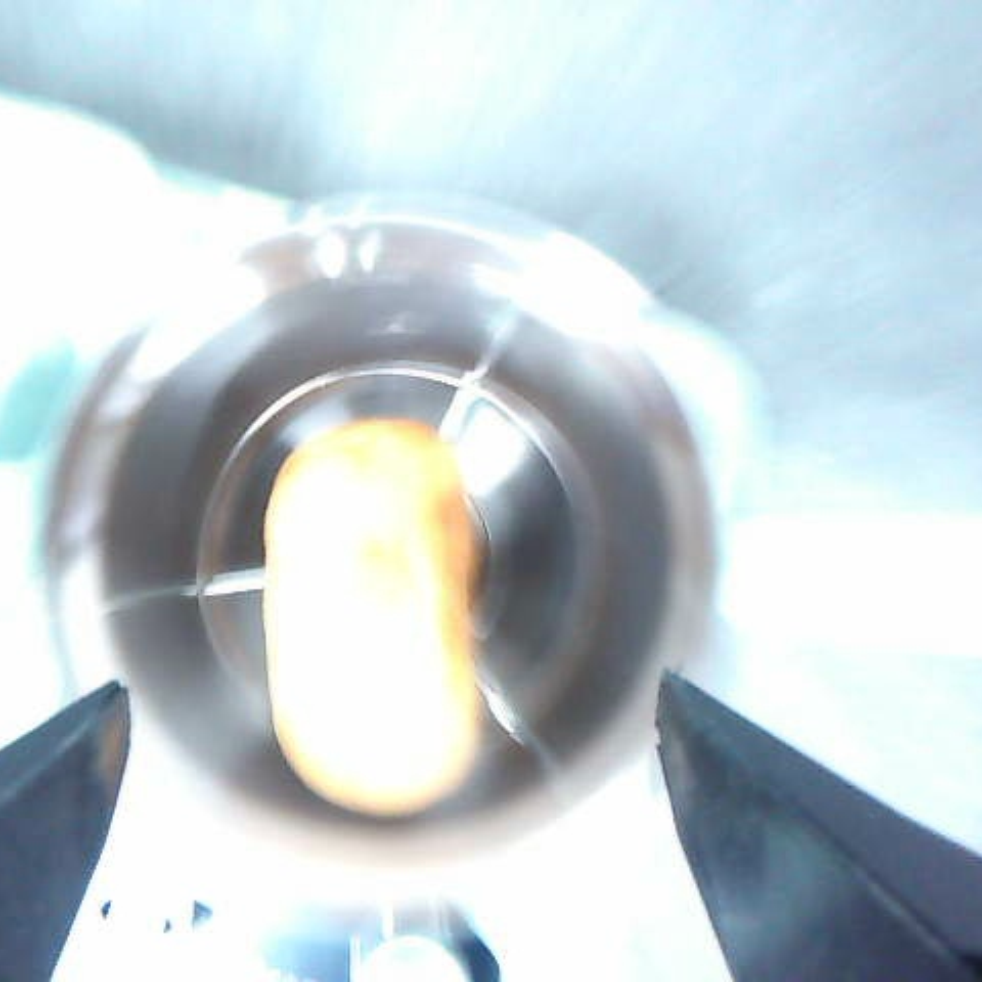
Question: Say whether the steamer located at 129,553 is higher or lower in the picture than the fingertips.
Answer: Higher

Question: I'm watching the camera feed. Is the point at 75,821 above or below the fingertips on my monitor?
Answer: Below

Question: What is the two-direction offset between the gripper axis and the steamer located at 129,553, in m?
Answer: Left by 0.07m; down by 0.03m

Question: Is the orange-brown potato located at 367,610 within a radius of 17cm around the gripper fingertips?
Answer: Yep

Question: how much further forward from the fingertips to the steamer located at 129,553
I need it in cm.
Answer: 11cm

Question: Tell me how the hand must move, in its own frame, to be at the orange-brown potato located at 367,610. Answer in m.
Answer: Left by 0.01m; down by 0.03m; forward by 0.09m

